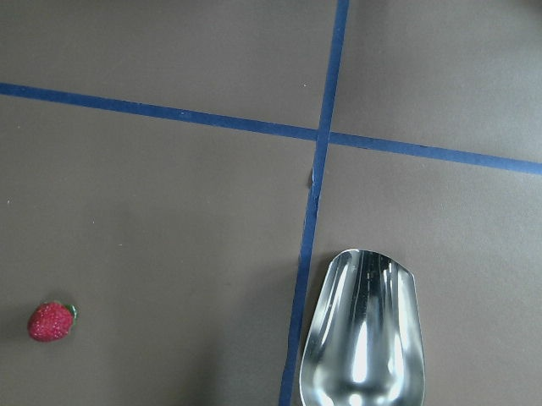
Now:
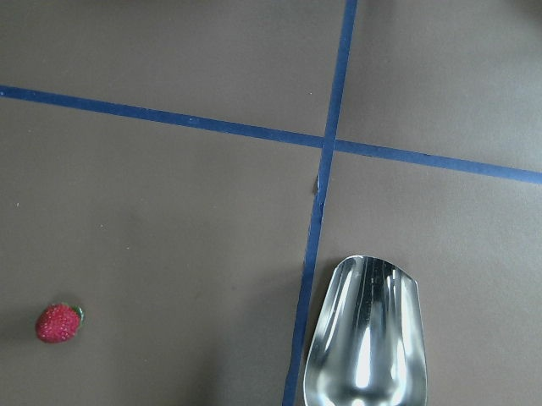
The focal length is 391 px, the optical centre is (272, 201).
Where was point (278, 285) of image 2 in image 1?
[273, 280]
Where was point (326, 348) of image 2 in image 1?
[322, 343]
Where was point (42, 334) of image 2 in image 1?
[34, 333]
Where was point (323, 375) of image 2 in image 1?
[319, 370]
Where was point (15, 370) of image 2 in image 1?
[9, 370]
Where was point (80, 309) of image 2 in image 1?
[72, 307]
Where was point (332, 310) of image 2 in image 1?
[328, 305]
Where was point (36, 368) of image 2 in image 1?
[30, 367]
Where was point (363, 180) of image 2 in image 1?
[358, 173]
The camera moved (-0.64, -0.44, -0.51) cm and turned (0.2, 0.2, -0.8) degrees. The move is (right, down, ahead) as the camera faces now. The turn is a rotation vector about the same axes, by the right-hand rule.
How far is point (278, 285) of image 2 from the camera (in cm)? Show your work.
Match in image 1: (273, 280)
Lens distortion: small
Corrected for the turn = (273, 280) rotated by (-0.2, -0.2, 0.8) degrees = (271, 281)
Disparity in x = 271 - 278 = -7 px, too small to triangulate
Estimated depth ≈ 35.5 cm
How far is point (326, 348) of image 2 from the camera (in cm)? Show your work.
Match in image 1: (322, 343)
Lens distortion: small
Corrected for the turn = (322, 343) rotated by (-0.2, -0.2, 0.8) degrees = (319, 345)
Disparity in x = 319 - 326 = -7 px, too small to triangulate
Estimated depth ≈ 32.5 cm
